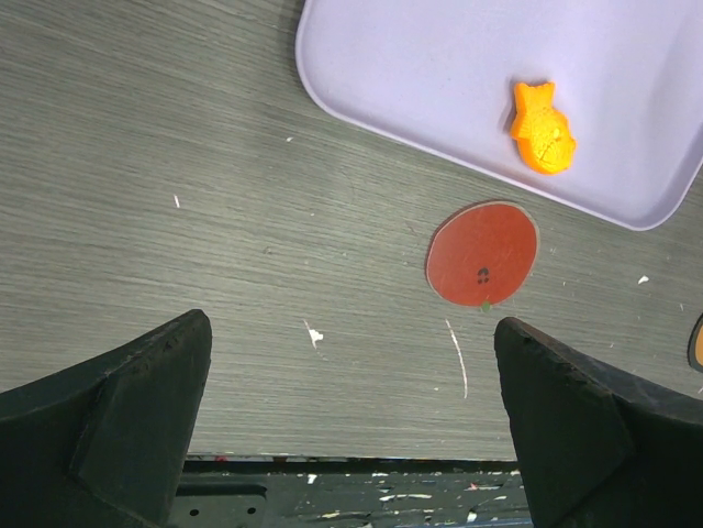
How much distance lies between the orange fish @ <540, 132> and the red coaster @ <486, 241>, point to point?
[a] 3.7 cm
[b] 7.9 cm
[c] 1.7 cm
[b] 7.9 cm
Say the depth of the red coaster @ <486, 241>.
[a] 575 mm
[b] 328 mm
[b] 328 mm
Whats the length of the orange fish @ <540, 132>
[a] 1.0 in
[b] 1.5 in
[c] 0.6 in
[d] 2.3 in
[d] 2.3 in
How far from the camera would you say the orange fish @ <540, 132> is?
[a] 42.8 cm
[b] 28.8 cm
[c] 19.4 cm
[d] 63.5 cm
[b] 28.8 cm
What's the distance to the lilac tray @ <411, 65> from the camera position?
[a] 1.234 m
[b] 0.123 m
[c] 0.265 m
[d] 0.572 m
[c] 0.265 m
